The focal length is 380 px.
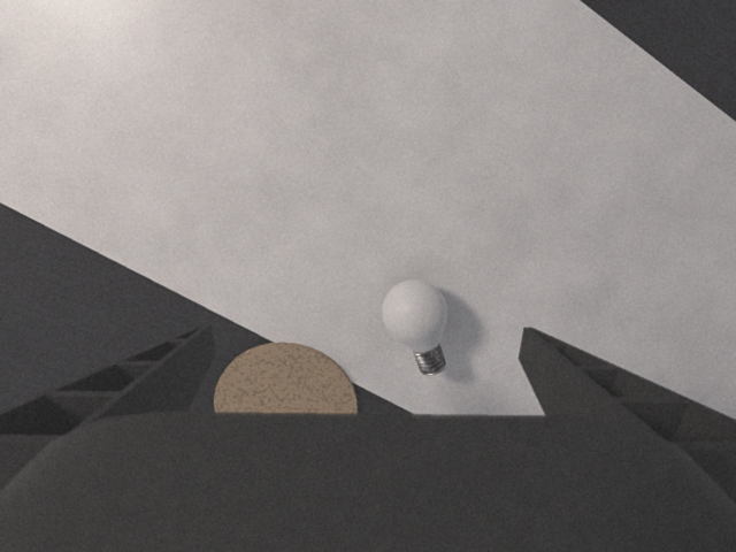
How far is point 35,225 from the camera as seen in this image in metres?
0.225

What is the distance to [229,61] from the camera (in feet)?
0.650

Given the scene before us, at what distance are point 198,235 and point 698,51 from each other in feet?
0.938

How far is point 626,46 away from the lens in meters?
0.196

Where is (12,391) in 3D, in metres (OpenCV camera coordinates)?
(-0.240, 0.078, 0.259)

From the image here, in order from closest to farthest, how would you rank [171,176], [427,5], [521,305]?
[427,5] < [171,176] < [521,305]

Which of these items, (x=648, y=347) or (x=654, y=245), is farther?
(x=648, y=347)

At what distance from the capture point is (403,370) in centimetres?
25.4

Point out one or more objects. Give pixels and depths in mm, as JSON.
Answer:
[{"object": "coaster", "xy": [284, 382], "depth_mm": 252}, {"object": "bulb", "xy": [418, 322], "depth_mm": 203}]

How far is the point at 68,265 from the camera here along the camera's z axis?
0.232m

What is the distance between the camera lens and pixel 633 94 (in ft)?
0.667

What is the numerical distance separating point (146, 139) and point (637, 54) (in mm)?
262

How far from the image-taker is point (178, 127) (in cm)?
20.8

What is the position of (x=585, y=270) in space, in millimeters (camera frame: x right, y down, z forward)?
(132, -3, 233)

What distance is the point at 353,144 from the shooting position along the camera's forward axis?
0.211 metres

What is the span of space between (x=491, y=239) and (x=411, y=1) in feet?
0.428

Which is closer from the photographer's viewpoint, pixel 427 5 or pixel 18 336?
pixel 427 5

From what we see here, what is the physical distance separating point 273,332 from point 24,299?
15.4cm
